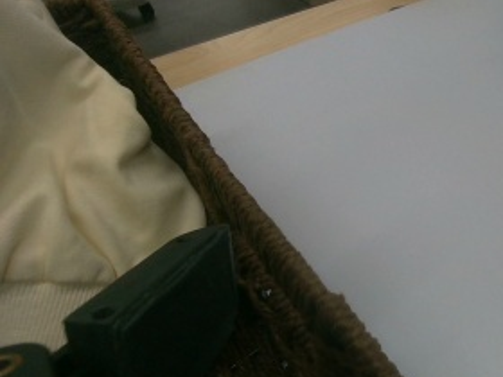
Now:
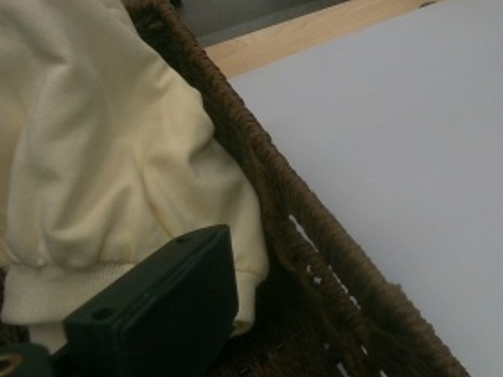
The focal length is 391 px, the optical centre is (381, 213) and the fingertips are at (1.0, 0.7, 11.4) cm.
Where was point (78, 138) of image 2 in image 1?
out of view
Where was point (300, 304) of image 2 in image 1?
[258, 319]
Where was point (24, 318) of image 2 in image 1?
out of view
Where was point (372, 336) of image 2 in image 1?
[319, 353]
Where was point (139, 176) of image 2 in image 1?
[58, 185]
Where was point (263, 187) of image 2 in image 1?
[204, 193]
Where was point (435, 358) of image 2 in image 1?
out of view
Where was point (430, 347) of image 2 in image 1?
[373, 365]
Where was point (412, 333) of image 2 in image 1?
[353, 349]
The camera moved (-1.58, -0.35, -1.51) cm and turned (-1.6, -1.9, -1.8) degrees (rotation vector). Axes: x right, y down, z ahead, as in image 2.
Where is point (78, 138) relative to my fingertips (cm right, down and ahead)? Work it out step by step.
Same point in image 1: out of view, so can't triangulate
Estimated depth ≈ 15.4 cm
Right of the camera ≈ -12.1 cm
Down from the camera ≈ -3.0 cm
Offset = (right, down, depth) − fingertips = (-12.1, -3.0, 15.4) − (1.0, 0.7, 11.4) = (-13.1, -3.7, 4.0) cm
Between the fingers? no
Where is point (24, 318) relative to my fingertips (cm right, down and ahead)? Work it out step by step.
Same point in image 1: out of view, so can't triangulate
Estimated depth ≈ 16.3 cm
Right of the camera = (x − centre x) × depth / focal length = (24 − 381) × 16.3 / 391 = -14.9 cm
Down from the camera = (y − centre y) × depth / focal length = (318 − 213) × 16.3 / 391 = 4.4 cm
Offset = (right, down, depth) − fingertips = (-14.9, 4.4, 16.3) − (1.0, 0.7, 11.4) = (-15.9, 3.7, 4.9) cm
Between the fingers? no
